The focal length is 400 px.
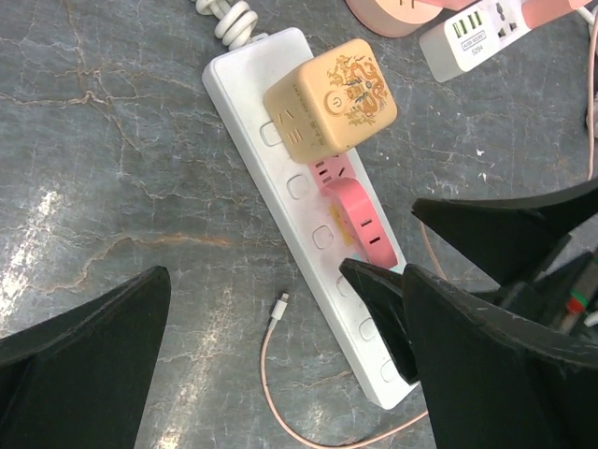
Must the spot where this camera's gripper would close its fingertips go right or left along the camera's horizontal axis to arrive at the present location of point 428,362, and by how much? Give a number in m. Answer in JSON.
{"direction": "right", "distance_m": 0.045}

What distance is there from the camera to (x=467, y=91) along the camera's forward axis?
0.406m

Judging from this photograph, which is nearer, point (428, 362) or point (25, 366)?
point (25, 366)

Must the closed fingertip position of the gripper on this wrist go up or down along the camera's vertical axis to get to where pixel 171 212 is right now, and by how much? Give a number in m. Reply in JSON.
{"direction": "up", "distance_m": 0.027}

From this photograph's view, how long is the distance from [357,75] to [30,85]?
0.657ft

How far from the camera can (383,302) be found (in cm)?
23.4

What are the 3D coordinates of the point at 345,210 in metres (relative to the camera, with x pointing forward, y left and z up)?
(0.251, -0.028, 0.009)

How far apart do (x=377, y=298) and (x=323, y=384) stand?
136 millimetres

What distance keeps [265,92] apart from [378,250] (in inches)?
5.19

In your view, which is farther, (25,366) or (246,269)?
(246,269)

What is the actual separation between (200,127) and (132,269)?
0.110 metres

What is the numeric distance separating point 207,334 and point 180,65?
0.633 feet

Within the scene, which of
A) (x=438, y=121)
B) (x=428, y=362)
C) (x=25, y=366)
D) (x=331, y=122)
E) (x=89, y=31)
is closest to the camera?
(x=25, y=366)

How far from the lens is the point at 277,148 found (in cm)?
28.2

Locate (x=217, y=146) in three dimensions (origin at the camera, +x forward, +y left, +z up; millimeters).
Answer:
(295, 60, 57)

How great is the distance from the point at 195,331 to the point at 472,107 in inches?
13.31

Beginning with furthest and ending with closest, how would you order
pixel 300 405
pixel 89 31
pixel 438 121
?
pixel 438 121, pixel 300 405, pixel 89 31

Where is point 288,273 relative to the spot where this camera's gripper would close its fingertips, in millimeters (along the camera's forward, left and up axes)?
(172, 3, -20)

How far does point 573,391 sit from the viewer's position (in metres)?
0.062

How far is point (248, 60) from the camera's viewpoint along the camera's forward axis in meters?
0.273

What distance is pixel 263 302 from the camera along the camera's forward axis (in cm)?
31.1

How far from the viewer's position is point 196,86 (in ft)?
0.944

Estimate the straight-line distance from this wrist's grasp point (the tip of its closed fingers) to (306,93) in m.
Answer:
0.125

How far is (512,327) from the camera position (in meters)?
0.090

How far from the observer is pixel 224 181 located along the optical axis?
0.297 meters

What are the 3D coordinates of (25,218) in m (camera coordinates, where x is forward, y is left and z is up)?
(0.242, 0.168, 0.004)

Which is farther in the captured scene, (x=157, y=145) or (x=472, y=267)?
(x=472, y=267)
